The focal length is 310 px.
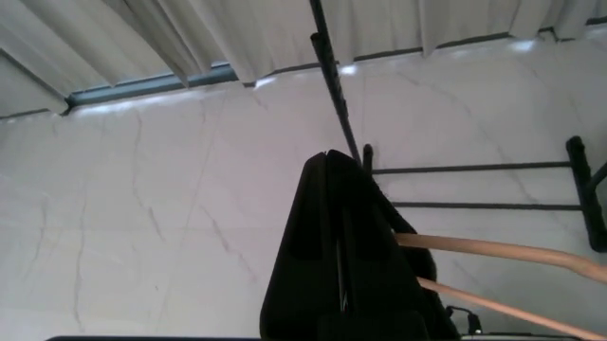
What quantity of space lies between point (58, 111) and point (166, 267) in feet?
5.31

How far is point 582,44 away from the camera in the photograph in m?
1.29

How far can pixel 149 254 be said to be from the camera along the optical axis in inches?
54.73

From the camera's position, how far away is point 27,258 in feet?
5.21

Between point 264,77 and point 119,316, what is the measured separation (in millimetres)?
1351

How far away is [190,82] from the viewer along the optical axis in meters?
1.85

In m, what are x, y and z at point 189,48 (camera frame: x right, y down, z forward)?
(-0.600, -0.658, 1.626)

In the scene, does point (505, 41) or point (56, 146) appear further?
point (56, 146)

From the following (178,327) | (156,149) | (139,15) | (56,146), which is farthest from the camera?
(56,146)

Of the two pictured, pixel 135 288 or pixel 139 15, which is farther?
pixel 139 15

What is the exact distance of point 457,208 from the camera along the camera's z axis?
1112 millimetres

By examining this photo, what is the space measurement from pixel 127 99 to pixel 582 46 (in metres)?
2.43

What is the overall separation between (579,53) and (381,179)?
981 mm

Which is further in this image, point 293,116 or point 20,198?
point 20,198

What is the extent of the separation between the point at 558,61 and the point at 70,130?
2734 millimetres

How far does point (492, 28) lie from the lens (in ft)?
4.56

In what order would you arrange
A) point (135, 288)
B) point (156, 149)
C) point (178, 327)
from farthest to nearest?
point (156, 149) > point (135, 288) > point (178, 327)

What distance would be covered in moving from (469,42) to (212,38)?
49.31 inches

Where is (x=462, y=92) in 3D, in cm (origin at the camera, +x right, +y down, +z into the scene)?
(70.2, -35.1, 134.1)

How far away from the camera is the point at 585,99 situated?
3.848 ft

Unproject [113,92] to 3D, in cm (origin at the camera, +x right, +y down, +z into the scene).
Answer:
(-124.2, -52.8, 200.7)

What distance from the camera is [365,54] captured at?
1.57m

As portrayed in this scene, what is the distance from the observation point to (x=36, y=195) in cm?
181.2
